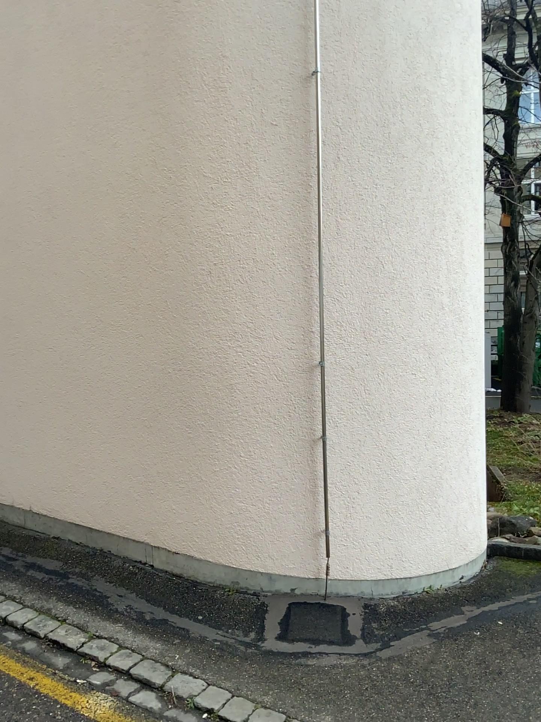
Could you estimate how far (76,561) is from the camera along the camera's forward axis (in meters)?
3.66

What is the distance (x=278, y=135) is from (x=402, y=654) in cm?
263

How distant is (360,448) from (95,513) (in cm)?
175

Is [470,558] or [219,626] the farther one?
[470,558]

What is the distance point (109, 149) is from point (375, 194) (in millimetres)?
1555

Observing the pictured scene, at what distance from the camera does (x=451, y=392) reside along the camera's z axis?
11.9 feet

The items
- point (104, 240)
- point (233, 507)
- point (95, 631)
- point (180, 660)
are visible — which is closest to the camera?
point (180, 660)

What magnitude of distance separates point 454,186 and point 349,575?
91.9 inches

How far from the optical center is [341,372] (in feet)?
10.6

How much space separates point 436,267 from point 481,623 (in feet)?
6.32

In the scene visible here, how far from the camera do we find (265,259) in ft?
10.5

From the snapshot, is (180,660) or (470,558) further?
(470,558)

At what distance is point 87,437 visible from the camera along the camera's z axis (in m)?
3.78

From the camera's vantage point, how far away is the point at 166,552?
11.6 ft

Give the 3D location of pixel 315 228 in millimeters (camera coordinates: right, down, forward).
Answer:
(244, -657, 3164)

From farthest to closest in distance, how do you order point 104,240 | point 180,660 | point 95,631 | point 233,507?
1. point 104,240
2. point 233,507
3. point 95,631
4. point 180,660

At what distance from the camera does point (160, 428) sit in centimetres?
348

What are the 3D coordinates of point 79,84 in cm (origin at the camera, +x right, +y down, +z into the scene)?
(-114, -161, 359)

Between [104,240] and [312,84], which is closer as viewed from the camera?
[312,84]

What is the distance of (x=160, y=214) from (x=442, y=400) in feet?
6.44

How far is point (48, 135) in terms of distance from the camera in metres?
3.76

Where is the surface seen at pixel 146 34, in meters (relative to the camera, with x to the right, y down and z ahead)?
(-0.68, -1.76, 3.30)

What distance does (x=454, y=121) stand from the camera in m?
3.57
